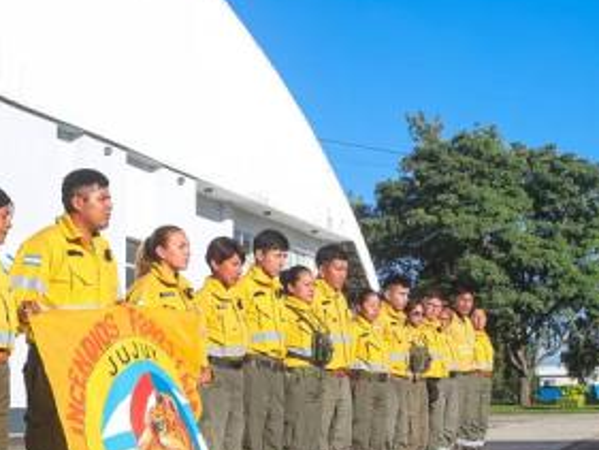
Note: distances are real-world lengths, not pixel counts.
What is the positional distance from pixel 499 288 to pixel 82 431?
118ft

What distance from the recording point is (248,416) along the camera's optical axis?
6.93 metres

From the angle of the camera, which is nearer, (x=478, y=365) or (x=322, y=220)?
(x=478, y=365)

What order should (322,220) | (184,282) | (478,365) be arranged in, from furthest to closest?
(322,220), (478,365), (184,282)

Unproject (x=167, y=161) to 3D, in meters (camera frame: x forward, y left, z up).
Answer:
(22.79, 2.59, 1.25)

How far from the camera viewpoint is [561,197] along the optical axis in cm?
4304

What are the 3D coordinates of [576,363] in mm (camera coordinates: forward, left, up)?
(47827, -12449, -6209)

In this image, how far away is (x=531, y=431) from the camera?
21774 mm

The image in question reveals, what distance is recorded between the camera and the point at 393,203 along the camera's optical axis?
44127mm

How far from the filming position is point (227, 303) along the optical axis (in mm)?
6781

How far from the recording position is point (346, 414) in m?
8.11

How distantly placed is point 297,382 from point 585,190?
38.0 metres

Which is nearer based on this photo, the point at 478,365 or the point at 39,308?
the point at 39,308

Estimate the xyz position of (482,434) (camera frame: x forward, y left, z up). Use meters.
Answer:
(11.91, -2.03, -2.33)

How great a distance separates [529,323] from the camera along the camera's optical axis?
137 ft

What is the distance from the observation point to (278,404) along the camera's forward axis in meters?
7.14

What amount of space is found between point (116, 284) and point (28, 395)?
67cm

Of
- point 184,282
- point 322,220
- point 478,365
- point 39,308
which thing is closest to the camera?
point 39,308

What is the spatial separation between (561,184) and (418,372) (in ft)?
114

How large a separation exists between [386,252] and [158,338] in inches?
1480

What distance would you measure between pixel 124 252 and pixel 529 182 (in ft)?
84.1

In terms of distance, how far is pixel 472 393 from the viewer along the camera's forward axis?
1168 centimetres
